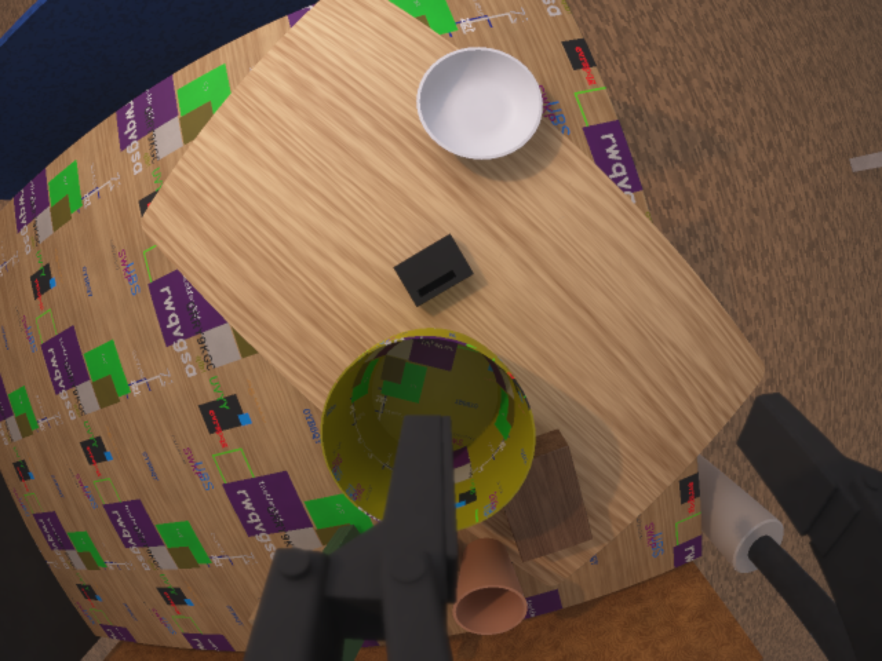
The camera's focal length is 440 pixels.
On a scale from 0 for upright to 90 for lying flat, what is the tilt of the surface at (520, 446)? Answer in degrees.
~3 deg
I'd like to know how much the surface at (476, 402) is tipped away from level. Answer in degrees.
~0 deg
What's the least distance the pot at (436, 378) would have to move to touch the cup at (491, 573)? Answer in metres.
~0.09 m
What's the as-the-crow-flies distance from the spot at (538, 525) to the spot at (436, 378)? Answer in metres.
~0.18 m
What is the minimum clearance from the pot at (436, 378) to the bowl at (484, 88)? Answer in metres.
~0.15 m
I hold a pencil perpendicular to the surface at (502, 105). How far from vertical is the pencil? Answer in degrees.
~1 deg
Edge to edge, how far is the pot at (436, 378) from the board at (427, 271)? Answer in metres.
~0.02 m
